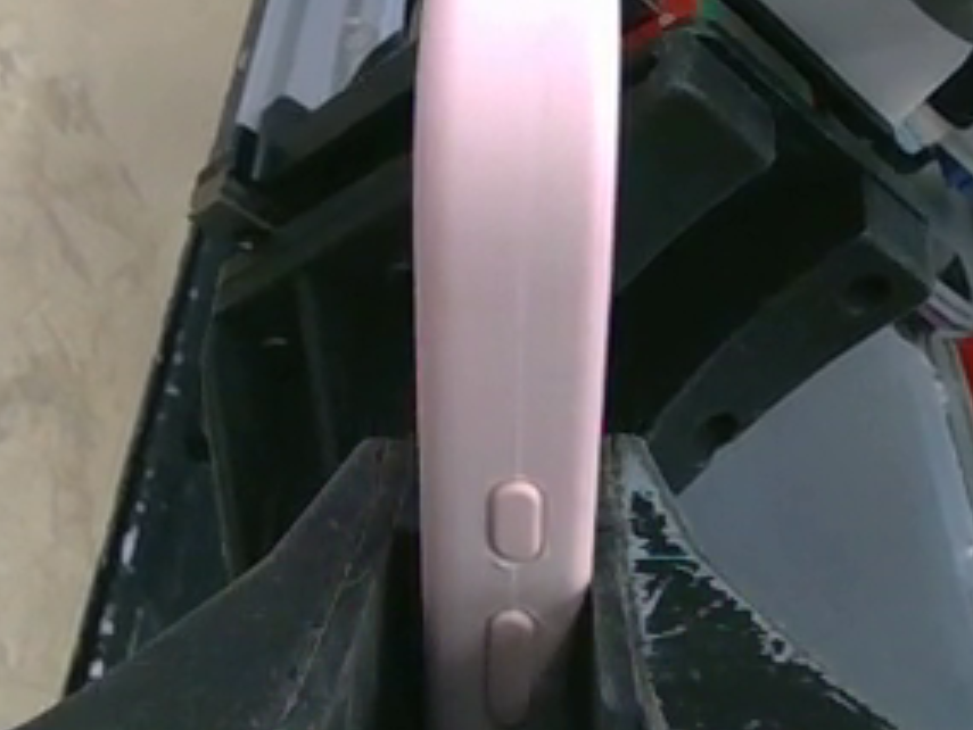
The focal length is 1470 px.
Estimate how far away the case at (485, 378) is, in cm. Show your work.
Physical size ~ 1.1 cm
Opposite edges: (419, 377), (603, 380)
Apparent size = sqrt((603 - 419)**2 + (380 - 377)**2) = 184 px
Distance = focal length * physical size / apparent size = 1470 * 1.1 / 184 = 8.8 cm
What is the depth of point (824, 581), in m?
0.746
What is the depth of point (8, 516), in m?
0.428
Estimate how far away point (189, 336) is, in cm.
52.4
